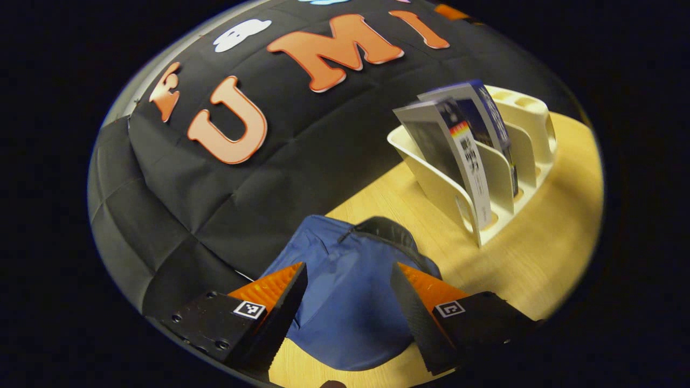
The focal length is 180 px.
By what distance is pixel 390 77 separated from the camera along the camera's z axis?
43.4cm

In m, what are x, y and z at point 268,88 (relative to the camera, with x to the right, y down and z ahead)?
(-0.240, -0.397, 0.406)

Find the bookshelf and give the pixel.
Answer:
(501, 215)

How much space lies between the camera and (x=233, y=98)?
0.400m

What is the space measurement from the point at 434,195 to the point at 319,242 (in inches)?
11.06

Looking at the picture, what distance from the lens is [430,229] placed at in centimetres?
32.4

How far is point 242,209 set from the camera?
66.1 centimetres

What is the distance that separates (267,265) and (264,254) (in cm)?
6.5

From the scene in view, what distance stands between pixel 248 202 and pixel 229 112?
1.391ft

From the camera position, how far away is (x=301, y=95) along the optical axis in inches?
17.41

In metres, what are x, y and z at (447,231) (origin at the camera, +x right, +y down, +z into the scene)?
(0.206, 0.078, 0.291)

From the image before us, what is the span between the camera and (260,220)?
70.6cm

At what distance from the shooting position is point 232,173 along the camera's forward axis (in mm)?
574

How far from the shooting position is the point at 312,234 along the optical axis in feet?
1.389

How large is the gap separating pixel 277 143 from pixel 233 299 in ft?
1.874

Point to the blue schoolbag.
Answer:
[345,302]

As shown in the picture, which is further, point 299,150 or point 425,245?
point 299,150

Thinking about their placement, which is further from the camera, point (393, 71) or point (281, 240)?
point (281, 240)

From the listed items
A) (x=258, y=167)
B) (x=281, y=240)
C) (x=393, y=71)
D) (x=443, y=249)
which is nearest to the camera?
(x=443, y=249)
